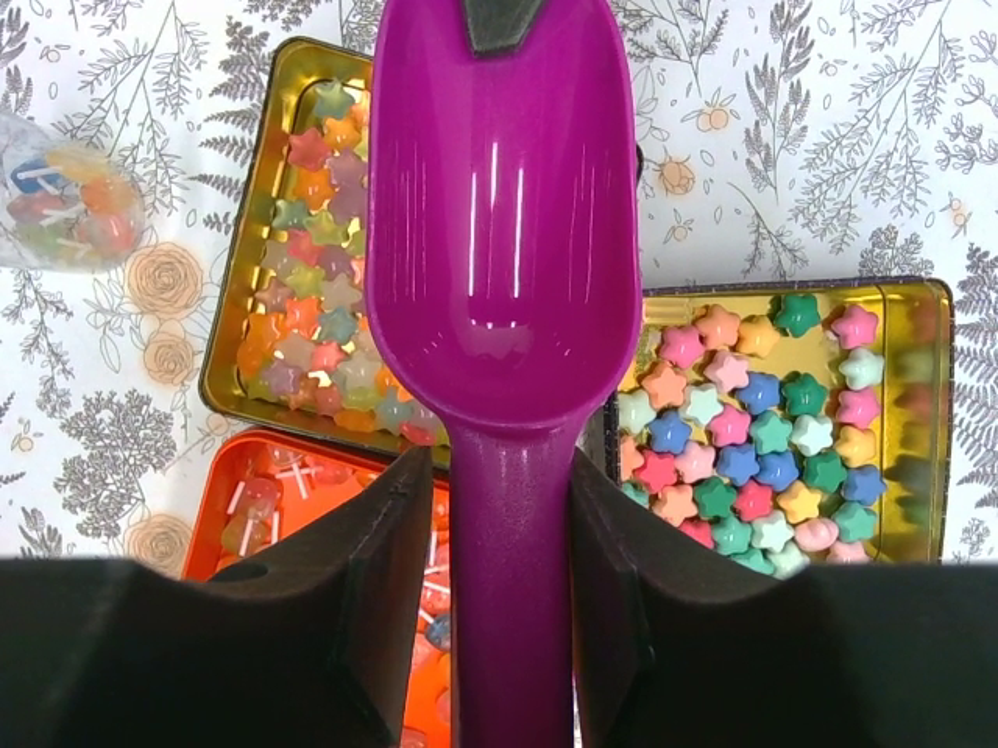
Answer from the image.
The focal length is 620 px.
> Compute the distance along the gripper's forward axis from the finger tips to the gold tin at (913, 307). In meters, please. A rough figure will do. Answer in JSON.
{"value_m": 0.15}
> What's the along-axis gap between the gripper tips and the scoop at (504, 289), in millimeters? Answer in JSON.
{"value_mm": 34}
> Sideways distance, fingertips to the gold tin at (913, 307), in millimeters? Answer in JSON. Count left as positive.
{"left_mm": -213}
